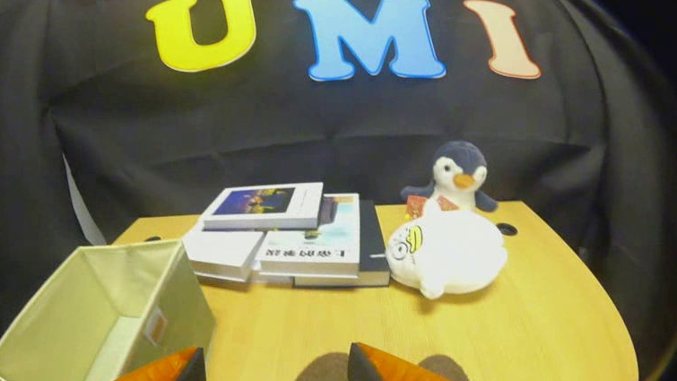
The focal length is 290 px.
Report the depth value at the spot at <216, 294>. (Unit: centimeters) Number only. 44.5
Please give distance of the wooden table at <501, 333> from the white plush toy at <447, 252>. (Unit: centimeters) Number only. 16.1
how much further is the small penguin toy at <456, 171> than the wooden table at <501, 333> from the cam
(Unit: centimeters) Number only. 15.9
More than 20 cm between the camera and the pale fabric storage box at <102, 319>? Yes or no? yes
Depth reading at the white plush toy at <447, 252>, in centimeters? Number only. 40.1
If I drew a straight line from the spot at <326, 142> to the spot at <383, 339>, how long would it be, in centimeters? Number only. 58.2
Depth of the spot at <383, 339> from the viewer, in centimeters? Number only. 34.3
